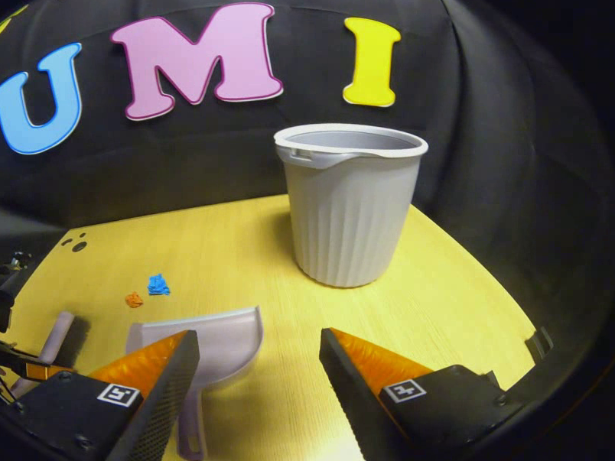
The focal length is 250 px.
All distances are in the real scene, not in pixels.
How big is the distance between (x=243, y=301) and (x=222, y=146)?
42.4cm

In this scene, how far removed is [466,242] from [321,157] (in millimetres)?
716

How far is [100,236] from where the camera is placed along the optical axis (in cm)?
50.8

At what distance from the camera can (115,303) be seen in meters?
0.328

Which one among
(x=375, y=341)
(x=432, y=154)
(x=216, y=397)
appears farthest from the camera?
(x=432, y=154)

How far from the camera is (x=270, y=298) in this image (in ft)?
1.248

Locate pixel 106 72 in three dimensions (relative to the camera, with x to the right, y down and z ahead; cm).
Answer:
(-41.9, -41.7, 29.4)

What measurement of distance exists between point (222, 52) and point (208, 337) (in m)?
0.636

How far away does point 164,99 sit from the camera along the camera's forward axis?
16.13 inches

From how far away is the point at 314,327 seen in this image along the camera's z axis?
0.331m

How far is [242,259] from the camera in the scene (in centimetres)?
46.6

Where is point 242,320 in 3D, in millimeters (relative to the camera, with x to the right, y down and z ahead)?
(-90, 151, 329)

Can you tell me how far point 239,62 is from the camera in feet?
1.373

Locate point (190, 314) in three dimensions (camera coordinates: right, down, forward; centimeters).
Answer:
(-17.9, 15.4, 33.7)

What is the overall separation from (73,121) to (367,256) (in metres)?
0.708

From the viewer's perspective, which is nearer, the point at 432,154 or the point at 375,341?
the point at 375,341

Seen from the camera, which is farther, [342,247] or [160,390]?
[342,247]

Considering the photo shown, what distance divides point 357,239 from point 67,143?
70.6 centimetres

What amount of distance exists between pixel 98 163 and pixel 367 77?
76.5cm

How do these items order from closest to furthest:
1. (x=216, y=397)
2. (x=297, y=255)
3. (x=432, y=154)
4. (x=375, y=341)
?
(x=216, y=397)
(x=375, y=341)
(x=297, y=255)
(x=432, y=154)

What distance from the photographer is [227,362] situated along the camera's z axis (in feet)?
0.865

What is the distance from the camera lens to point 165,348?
10.3 cm
